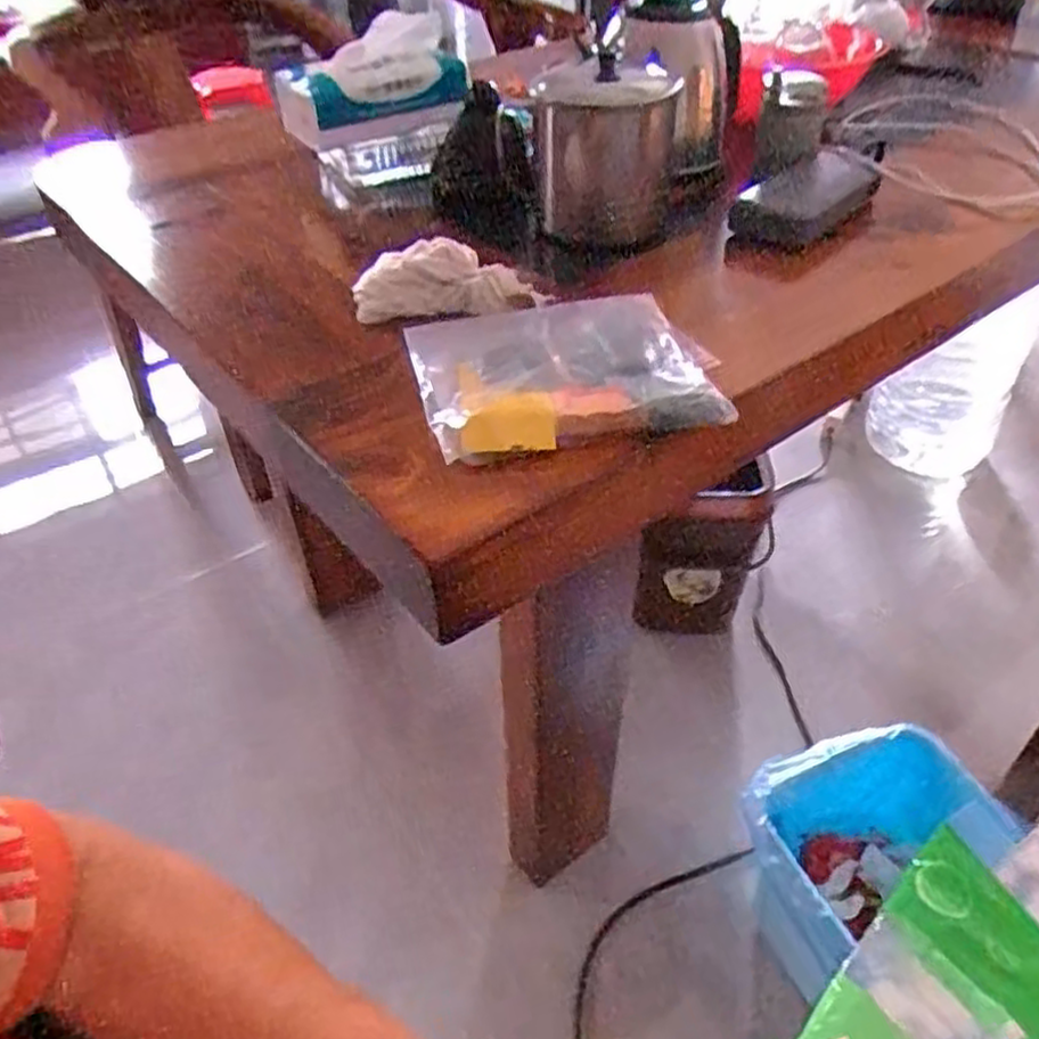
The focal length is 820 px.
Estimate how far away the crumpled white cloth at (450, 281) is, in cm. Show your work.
Edge pixels: (355, 315), (551, 297)
Physical span ~ 14.2 cm
Span in the image = sqrt((551 - 355)**2 + (315 - 297)**2) = 197 px
Depth = focal length * physical span / span in the image = 820 * 14.2 / 197 = 59.1 cm
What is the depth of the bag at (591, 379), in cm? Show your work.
Edge pixels: (422, 408), (717, 362)
Physical span ~ 18.8 cm
Span in the image = sqrt((717 - 422)**2 + (408 - 362)**2) = 299 px
Depth = focal length * physical span / span in the image = 820 * 18.8 / 299 = 51.6 cm
